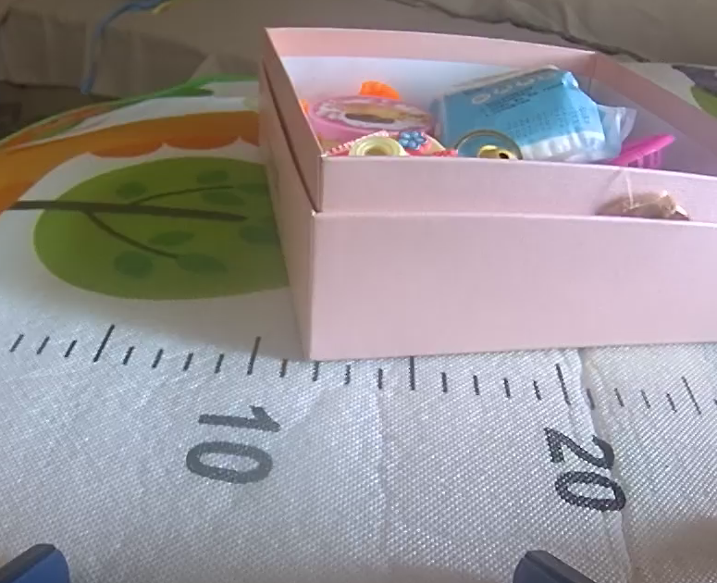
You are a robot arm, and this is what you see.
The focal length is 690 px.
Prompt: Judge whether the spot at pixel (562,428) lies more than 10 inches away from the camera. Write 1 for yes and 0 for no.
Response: 0

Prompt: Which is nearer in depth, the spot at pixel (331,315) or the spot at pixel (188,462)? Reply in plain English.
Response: Looking at the spot at pixel (331,315) and the spot at pixel (188,462), the camera sits closer to the spot at pixel (188,462).

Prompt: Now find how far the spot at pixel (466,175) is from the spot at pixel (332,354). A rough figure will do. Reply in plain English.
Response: From the spot at pixel (332,354) to the spot at pixel (466,175) it is 3 inches.

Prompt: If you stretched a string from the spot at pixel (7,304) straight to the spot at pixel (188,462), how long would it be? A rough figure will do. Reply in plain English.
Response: As the crow flies, the spot at pixel (7,304) to the spot at pixel (188,462) is 4 inches.

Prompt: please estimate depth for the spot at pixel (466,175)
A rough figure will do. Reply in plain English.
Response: The estimated depth of the spot at pixel (466,175) from the camera is 8 inches.

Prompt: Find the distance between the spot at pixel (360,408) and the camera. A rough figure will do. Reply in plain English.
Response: Relative to the camera, the spot at pixel (360,408) sits at a depth of 8 inches.

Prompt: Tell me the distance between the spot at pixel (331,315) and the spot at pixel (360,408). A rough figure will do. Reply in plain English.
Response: The real-world distance between the spot at pixel (331,315) and the spot at pixel (360,408) is approximately 1 inch.

